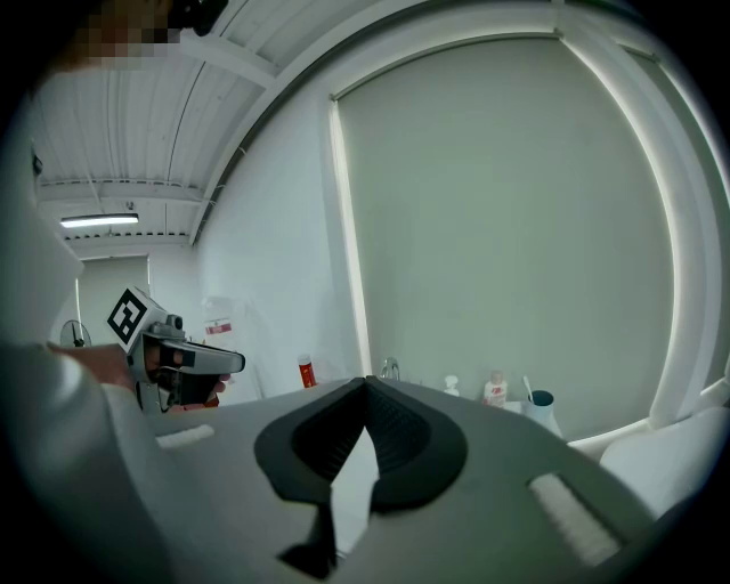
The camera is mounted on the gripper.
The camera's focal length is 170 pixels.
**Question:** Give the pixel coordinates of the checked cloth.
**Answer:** I can't tell, because I don't see any checked cloth.

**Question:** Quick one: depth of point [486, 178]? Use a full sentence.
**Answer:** The camera sees point [486, 178] at a depth of 0.502 m.

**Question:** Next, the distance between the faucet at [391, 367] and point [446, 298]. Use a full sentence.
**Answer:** The faucet at [391, 367] and point [446, 298] sit about 0.341 m from each other.

